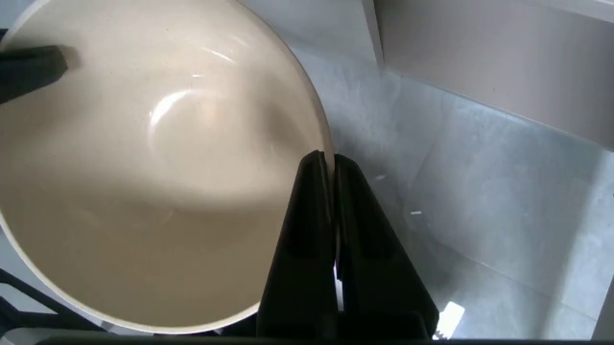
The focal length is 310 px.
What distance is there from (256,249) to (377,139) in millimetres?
482

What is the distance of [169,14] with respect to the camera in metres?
0.15

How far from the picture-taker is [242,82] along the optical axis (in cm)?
17.2

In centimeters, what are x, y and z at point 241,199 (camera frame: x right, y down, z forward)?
(-3.9, 1.7, 19.0)

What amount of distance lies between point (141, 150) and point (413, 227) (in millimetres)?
528

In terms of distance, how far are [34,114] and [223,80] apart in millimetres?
99

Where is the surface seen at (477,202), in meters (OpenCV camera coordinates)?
(0.310, 0.056, 0.565)

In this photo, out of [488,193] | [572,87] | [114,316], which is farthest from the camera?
[488,193]

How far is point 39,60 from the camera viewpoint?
0.15 metres

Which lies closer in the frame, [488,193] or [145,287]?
[145,287]

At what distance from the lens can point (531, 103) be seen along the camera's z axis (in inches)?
16.89

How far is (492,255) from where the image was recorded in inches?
22.12

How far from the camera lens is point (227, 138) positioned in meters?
0.19

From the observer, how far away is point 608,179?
0.51 meters

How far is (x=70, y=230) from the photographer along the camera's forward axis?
0.17 metres

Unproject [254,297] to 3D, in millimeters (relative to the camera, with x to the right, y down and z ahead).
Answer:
(-24, 60, 148)

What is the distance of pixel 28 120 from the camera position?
16.2cm

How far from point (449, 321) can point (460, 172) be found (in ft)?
0.93

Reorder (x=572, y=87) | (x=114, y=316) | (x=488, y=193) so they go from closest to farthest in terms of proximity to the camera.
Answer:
(x=114, y=316) → (x=572, y=87) → (x=488, y=193)

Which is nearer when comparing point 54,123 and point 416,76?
point 54,123

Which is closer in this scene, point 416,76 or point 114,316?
point 114,316

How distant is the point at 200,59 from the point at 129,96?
5.1 centimetres

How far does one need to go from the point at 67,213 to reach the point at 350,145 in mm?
512
